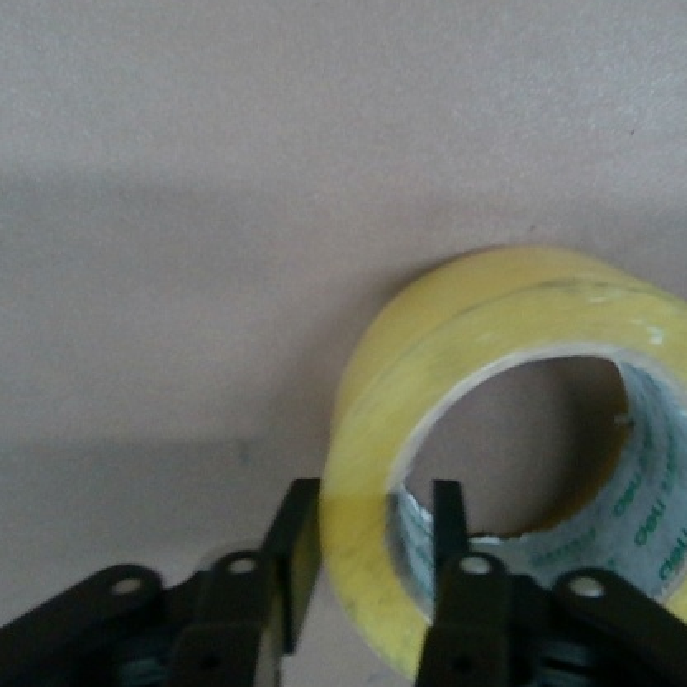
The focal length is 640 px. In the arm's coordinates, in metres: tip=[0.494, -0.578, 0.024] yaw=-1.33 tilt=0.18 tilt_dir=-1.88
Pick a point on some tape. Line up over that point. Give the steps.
Tape: pixel (542, 395)
Spot straight below the gripper: (374, 542)
Gap right in the picture ≈ 0.051 m
Gap up in the picture ≈ 0.029 m
Picture right, in the arm's axes = (cos(yaw), sin(yaw)) = (cos(-1.33), sin(-1.33)) = (0.238, -0.971)
Picture up, in the arm's axes = (-sin(yaw), cos(yaw)) = (0.971, 0.238)
Move = gap right · picture right + gap up · picture up = 0.051 · (0.238, -0.971) + 0.029 · (0.971, 0.238) = (0.040, -0.043) m
Target = tip + move = (0.494, -0.578) + (0.040, -0.043) = (0.534, -0.621) m
Length of the move = √(0.040² + (-0.043)²) = 0.059 m
Lined up before the move (within 0.02 m)? 0.059 ≥ 0.02, so no
